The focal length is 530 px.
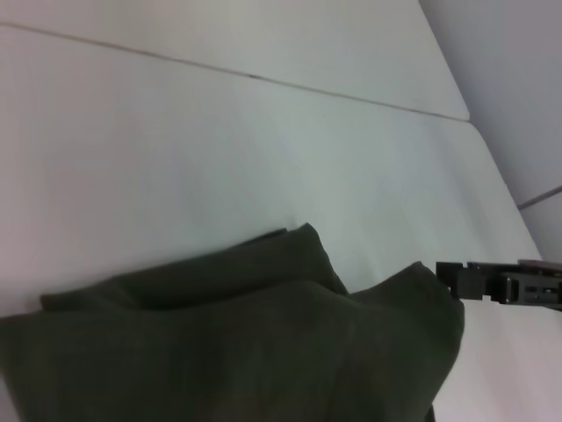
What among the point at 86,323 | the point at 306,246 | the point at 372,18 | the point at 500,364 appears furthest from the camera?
the point at 372,18

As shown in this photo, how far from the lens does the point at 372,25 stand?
695mm

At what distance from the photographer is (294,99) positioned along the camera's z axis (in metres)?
0.495

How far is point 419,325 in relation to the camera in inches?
15.59

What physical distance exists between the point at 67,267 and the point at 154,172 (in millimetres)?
91

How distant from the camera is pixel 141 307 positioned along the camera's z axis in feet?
0.962

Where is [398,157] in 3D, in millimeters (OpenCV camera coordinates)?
(135, -62, 589)

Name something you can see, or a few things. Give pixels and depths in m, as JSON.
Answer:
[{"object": "shirt", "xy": [263, 352], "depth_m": 0.319}]

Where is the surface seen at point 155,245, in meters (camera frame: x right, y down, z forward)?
(-0.072, 0.019, 0.324)

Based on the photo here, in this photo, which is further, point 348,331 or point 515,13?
point 515,13

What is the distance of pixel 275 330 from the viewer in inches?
13.01

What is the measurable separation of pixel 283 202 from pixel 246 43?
15.8 cm

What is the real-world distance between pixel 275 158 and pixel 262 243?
0.092m

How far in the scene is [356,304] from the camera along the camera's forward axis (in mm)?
383

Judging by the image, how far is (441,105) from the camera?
742 mm

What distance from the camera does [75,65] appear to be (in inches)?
13.39

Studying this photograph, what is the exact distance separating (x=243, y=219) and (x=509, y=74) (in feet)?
1.920

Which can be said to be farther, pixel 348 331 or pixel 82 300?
pixel 348 331
